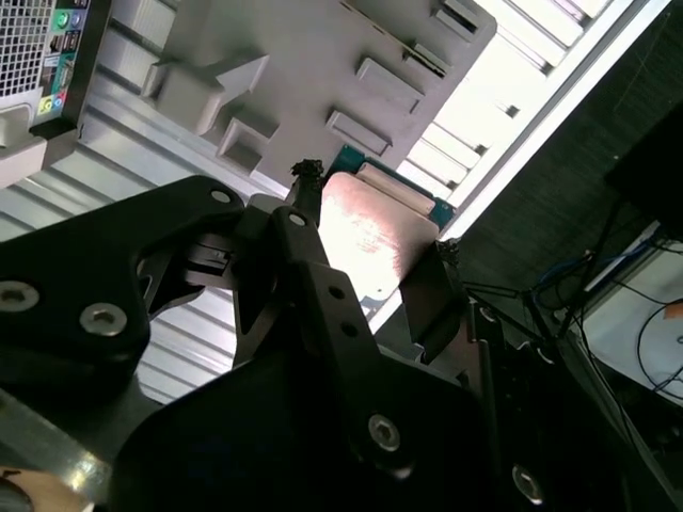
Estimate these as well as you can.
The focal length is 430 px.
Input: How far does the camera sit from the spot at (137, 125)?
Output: In this image, the depth of the spot at (137, 125) is roughly 15.1 inches.
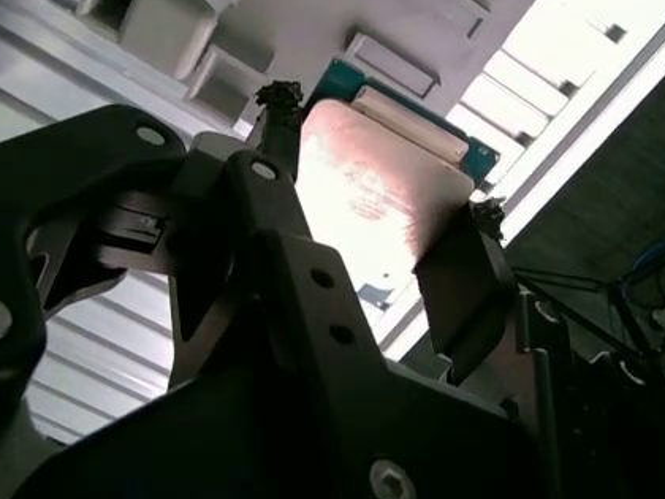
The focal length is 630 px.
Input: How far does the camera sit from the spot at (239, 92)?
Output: In this image, the depth of the spot at (239, 92) is roughly 15.0 inches.
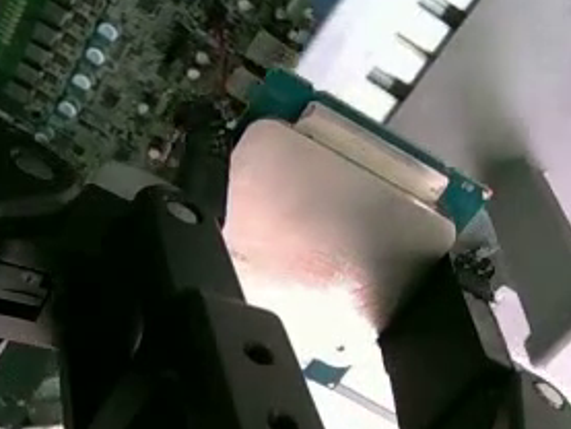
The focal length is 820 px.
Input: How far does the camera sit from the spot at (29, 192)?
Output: In this image, the depth of the spot at (29, 192) is roughly 4.0 inches.
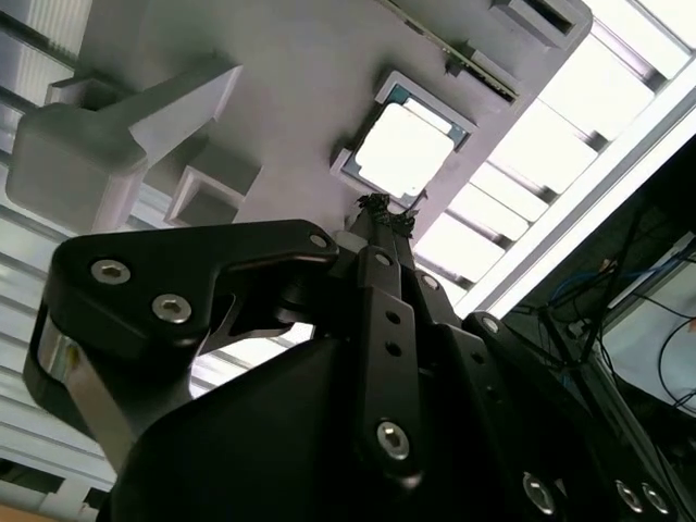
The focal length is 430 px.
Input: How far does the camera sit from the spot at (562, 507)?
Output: In this image, the depth of the spot at (562, 507) is roughly 2.5 inches.
